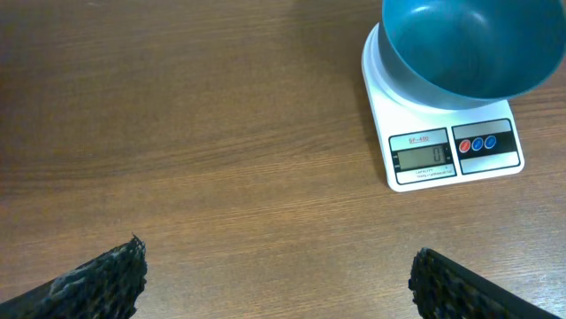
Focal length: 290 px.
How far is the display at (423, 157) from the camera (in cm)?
32.9
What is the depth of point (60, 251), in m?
0.320
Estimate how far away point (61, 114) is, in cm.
36.0
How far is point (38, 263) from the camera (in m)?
0.317
